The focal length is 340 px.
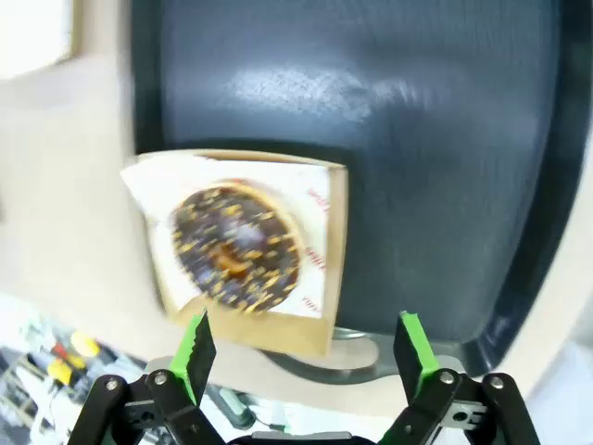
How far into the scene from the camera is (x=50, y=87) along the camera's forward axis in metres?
0.217

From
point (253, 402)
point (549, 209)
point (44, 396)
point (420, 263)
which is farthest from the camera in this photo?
point (44, 396)

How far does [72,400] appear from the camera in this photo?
0.713 metres

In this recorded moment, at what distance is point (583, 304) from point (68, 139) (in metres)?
0.472

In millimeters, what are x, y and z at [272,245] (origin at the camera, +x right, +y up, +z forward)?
(-17, -9, 202)

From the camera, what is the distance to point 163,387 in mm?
85

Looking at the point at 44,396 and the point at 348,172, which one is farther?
the point at 44,396

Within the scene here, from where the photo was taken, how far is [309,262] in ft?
0.674

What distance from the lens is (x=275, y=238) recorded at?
0.200 m

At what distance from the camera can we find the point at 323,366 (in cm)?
25.1

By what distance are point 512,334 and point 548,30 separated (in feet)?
0.695

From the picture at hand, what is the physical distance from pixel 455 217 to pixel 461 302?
0.071 meters

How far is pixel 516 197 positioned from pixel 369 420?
0.252 m

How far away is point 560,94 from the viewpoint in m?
0.152

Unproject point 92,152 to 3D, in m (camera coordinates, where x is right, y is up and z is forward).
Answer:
(-0.174, 0.064, 0.238)

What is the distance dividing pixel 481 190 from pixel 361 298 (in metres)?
0.116

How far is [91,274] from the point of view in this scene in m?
0.304

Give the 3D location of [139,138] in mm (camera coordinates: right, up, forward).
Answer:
(-107, 60, 200)

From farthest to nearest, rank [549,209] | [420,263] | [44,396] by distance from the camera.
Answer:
1. [44,396]
2. [420,263]
3. [549,209]

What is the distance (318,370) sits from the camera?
0.249 meters

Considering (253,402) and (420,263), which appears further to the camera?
(253,402)

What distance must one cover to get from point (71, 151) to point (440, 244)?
30.7 cm
